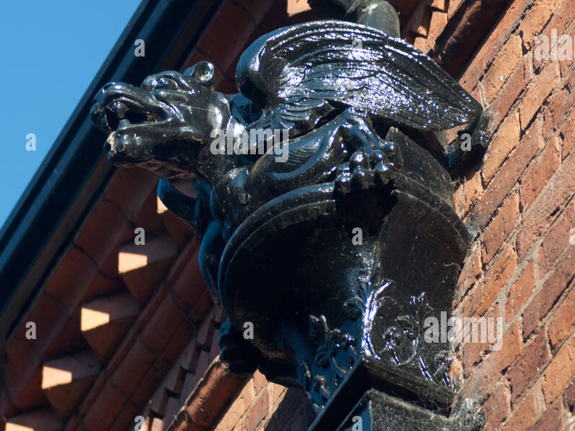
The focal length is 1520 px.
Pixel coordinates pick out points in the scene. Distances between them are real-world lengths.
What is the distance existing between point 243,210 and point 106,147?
44 cm

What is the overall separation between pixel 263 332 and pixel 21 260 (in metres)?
1.95

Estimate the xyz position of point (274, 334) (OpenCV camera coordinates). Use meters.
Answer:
(-0.03, 0.31, 4.01)

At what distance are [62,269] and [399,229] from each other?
7.01ft

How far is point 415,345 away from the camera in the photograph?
3747 mm

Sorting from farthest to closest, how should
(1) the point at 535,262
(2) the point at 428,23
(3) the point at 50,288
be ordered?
(3) the point at 50,288
(2) the point at 428,23
(1) the point at 535,262

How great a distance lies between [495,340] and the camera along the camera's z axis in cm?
377

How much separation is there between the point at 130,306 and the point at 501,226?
6.65ft

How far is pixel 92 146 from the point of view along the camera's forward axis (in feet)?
17.9

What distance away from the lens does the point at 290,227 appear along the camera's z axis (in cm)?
377

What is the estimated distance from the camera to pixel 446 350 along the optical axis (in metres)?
3.85

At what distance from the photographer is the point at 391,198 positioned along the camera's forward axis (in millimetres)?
3760

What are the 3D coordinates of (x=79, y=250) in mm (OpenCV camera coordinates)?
(-768, 131, 5613)

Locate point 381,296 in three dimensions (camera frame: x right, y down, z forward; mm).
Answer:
(231, 200, 3771)

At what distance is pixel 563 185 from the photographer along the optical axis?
3711 millimetres

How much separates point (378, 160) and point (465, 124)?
60 cm

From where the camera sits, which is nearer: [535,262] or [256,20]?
[535,262]

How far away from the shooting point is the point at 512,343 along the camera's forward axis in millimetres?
3672

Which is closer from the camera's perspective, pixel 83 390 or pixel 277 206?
pixel 277 206

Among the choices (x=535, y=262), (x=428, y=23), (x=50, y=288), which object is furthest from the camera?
(x=50, y=288)

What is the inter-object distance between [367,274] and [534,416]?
22.9 inches

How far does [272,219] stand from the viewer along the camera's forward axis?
12.5 feet

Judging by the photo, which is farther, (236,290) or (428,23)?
(428,23)
